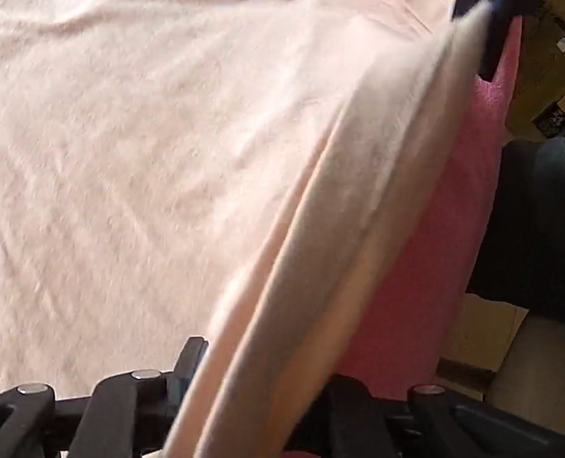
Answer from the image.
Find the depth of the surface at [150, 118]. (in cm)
20.5
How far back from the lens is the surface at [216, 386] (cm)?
9.4
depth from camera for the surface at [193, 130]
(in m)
0.207
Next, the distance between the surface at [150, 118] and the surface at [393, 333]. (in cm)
12.9
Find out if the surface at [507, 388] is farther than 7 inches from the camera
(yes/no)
Yes
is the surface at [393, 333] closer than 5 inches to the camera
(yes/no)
No
